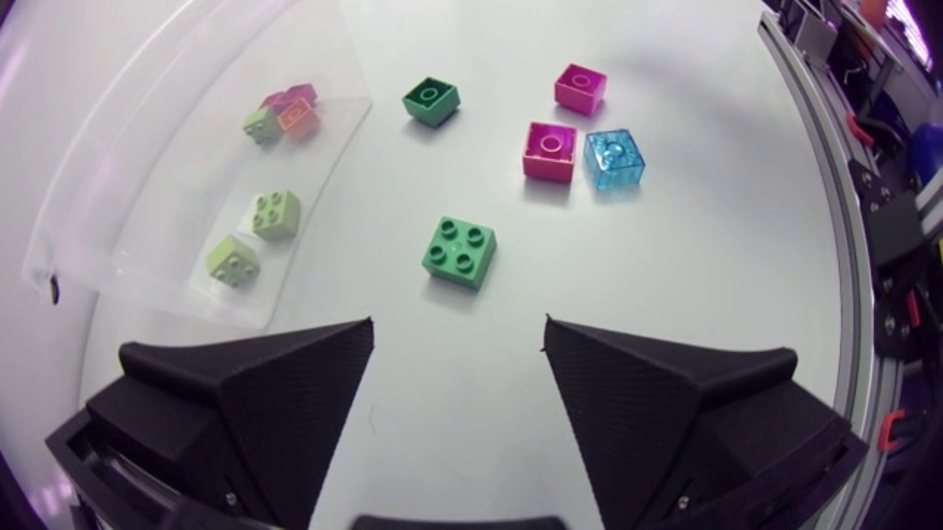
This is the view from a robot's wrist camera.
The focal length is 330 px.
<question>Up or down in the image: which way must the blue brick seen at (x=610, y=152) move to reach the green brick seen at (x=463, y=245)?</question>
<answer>down</answer>
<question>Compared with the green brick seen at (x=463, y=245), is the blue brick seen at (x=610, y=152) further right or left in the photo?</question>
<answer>right</answer>
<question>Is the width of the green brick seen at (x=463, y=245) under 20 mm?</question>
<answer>no</answer>
